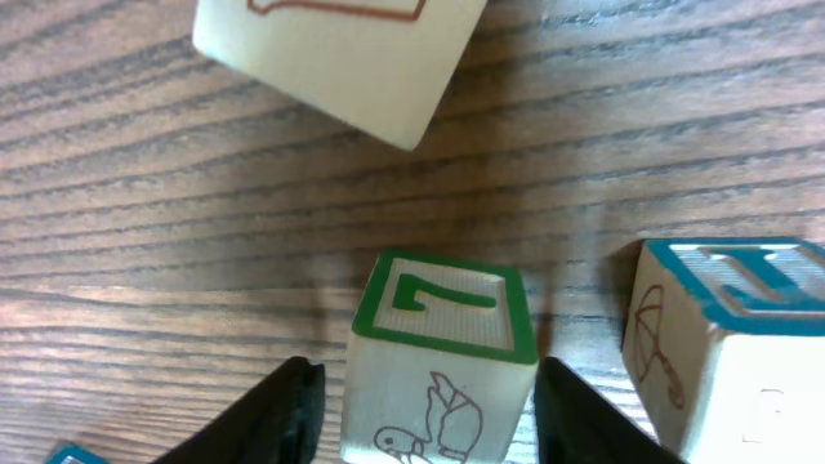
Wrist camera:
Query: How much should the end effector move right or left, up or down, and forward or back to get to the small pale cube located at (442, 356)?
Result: right: 0.006 m, up: 0.026 m and back: 0.020 m
